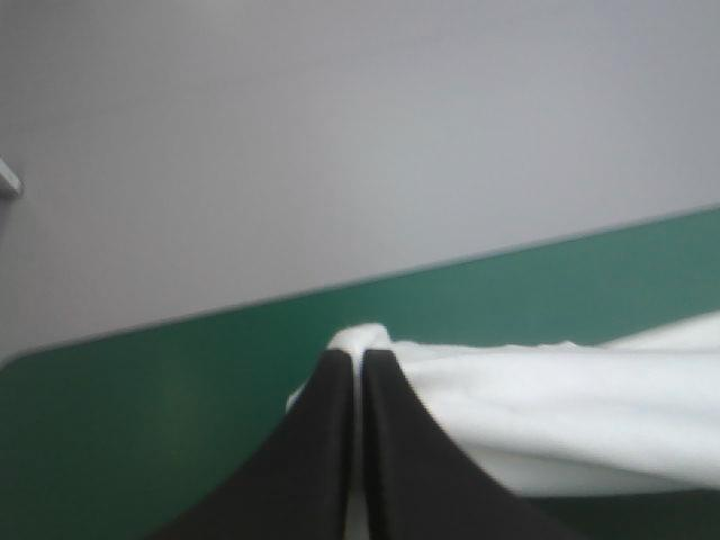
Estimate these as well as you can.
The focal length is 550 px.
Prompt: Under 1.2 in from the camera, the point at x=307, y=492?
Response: no

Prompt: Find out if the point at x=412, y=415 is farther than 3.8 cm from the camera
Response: yes

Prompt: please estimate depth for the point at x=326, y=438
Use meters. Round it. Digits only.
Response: 0.08

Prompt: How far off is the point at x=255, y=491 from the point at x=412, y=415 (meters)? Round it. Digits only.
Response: 0.03

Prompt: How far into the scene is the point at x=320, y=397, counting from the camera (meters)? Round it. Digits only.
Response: 0.09

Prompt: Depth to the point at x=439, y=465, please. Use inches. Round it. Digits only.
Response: 3

